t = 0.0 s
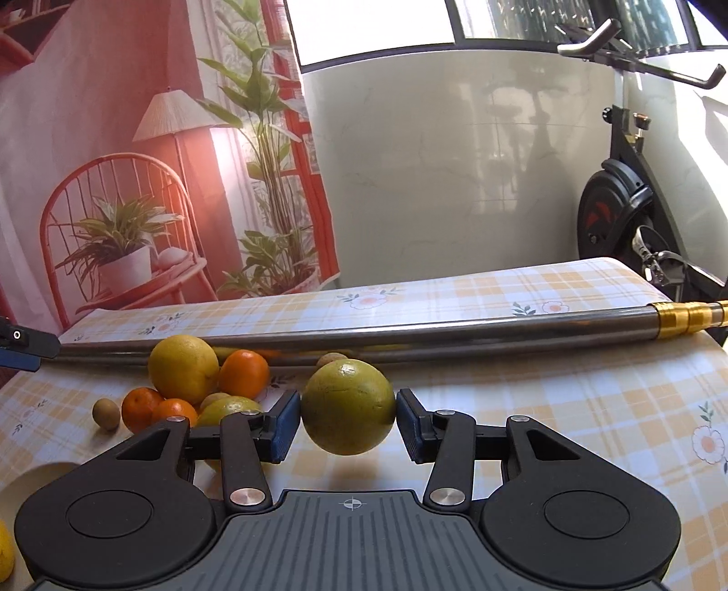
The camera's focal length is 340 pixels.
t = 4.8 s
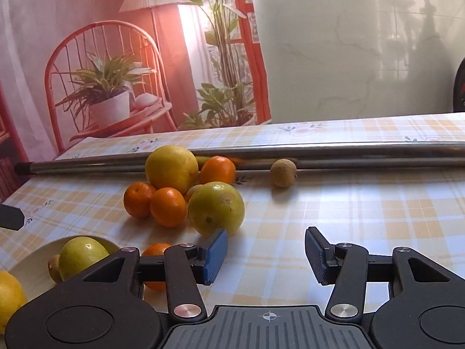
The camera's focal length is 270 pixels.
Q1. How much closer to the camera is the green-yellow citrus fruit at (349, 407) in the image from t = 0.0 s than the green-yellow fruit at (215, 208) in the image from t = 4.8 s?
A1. 7.2 centimeters.

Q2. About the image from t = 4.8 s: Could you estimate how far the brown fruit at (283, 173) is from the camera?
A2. ~25.4 centimeters.

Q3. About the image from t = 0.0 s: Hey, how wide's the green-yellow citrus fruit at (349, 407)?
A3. ~3.8 centimeters.

